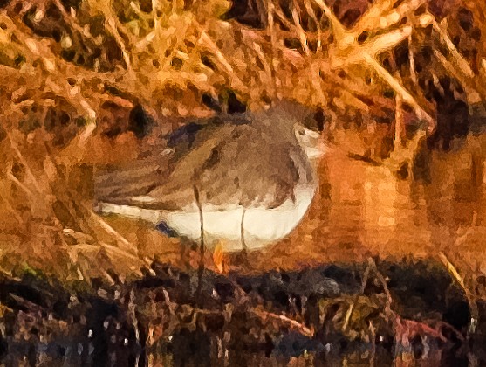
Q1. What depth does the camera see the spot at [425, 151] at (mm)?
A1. About 856 millimetres from the camera.

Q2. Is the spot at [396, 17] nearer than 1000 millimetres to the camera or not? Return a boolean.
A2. true

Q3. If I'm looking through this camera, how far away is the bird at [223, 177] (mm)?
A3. Approximately 845 millimetres.

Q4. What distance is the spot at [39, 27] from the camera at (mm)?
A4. Estimated at 847 millimetres.

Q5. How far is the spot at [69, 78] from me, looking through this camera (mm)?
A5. The camera is 850 millimetres from the spot at [69, 78].

